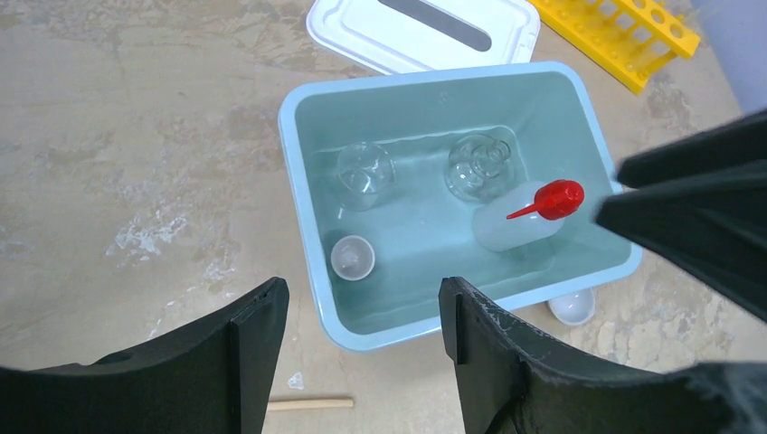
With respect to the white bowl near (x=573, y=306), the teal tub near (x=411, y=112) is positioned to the left in the frame.
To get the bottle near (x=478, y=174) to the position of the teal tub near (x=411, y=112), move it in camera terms 7.6 cm left, 5.5 cm up and 4.5 cm back.
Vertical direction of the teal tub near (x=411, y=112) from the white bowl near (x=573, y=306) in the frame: up
